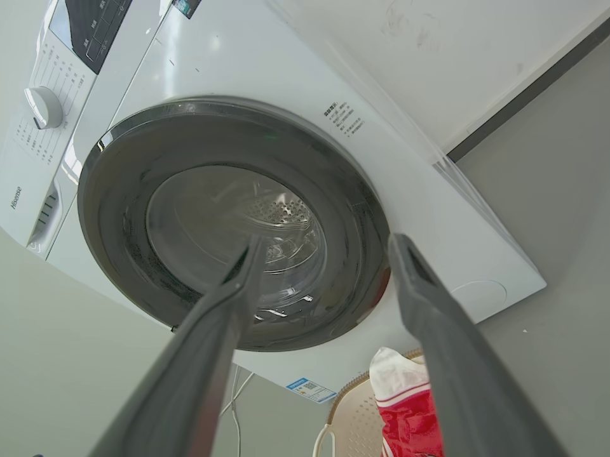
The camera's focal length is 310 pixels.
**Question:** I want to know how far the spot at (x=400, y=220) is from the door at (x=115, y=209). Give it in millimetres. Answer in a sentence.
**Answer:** As the crow flies, the spot at (x=400, y=220) to the door at (x=115, y=209) is 435 millimetres.

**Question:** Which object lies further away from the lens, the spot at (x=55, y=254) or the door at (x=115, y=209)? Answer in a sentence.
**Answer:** Of the spot at (x=55, y=254) and the door at (x=115, y=209), the more distant from the viewpoint is the spot at (x=55, y=254).

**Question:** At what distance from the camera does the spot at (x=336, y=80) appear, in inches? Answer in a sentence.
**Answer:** From the viewpoint of this photo, the spot at (x=336, y=80) is 14.7 inches away.

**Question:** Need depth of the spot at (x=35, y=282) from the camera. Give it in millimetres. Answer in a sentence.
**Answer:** The distance between the lens and the spot at (x=35, y=282) is 1148 millimetres.

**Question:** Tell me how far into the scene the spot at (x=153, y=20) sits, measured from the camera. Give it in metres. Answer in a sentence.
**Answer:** Measured from the camera, the spot at (x=153, y=20) is 0.361 metres away.

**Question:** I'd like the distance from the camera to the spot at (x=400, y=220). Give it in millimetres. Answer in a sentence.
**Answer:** The estimated depth of the spot at (x=400, y=220) from the camera is 478 millimetres.

